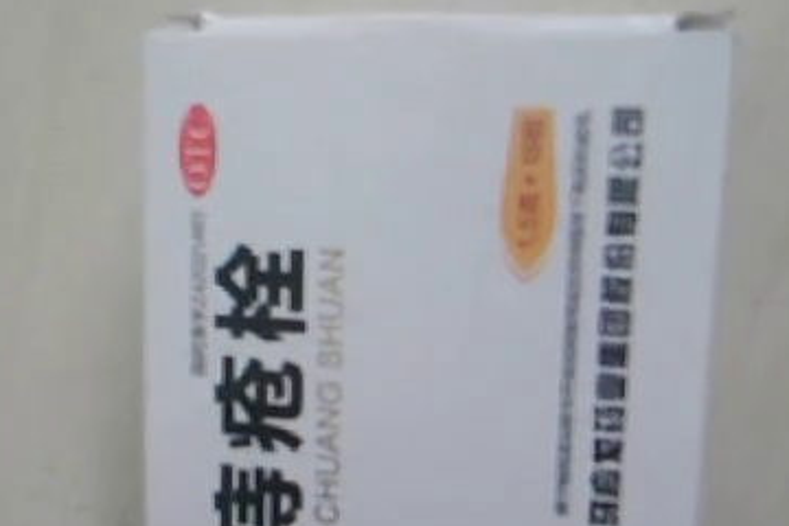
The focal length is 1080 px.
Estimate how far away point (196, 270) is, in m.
0.114
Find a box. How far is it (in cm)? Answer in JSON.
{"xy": [430, 229], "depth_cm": 10.7}
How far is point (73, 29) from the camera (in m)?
0.145
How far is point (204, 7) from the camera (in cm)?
14.1
